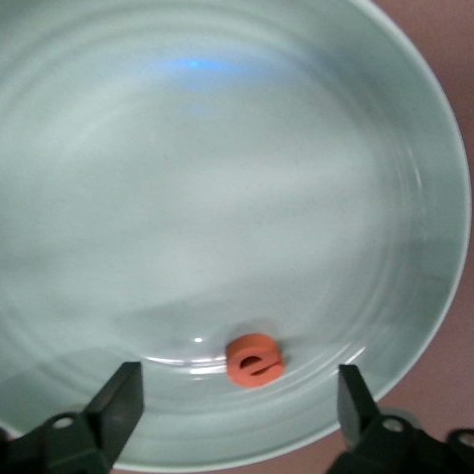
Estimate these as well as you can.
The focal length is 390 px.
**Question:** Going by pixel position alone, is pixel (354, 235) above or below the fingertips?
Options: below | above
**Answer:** above

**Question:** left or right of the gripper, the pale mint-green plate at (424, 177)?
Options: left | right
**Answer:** right

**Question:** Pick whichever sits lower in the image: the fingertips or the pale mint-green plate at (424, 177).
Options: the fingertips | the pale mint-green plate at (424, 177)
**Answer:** the fingertips

